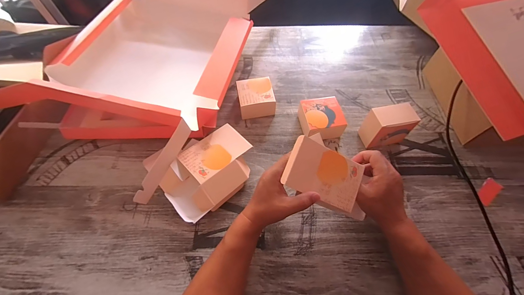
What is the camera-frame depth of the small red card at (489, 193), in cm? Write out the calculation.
Edge pixels: (498, 183), (482, 203)
True size across the line of sight ≈ 5.5 cm
Apparent size = √((498 - 482)² + (203 - 183)²) = 26 px
Focal length ≈ 230 px
Distance from the camera = focal length × true size / apparent size = 230 × 5.5 / 26 = 48.7 cm
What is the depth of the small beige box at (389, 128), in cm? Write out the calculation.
Edge pixels: (358, 130), (420, 119)
True size across the line of sight ≈ 14.1 cm
Apparent size = √((420 - 358)² + (130 - 119)²) = 63 px
Distance from the camera = focal length × true size / apparent size = 230 × 14.1 / 63 = 51.5 cm
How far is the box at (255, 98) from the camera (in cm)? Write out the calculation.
Edge pixels: (252, 78), (259, 117)
True size across the line of sight ≈ 10.0 cm
Apparent size = √((259 - 252)² + (117 - 78)²) = 40 px
Distance from the camera = focal length × true size / apparent size = 230 × 10.0 / 40 = 57.5 cm
